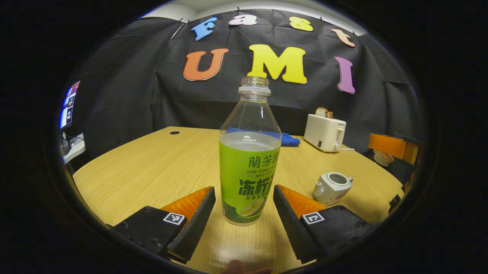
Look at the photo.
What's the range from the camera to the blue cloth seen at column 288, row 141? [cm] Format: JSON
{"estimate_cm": 47.8}
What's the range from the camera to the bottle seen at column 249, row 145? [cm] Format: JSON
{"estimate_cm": 9.6}
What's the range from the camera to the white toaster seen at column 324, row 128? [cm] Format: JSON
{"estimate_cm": 40.9}
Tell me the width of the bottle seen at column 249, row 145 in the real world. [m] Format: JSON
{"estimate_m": 0.053}
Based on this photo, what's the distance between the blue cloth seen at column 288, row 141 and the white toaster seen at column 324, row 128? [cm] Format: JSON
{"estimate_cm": 16.4}
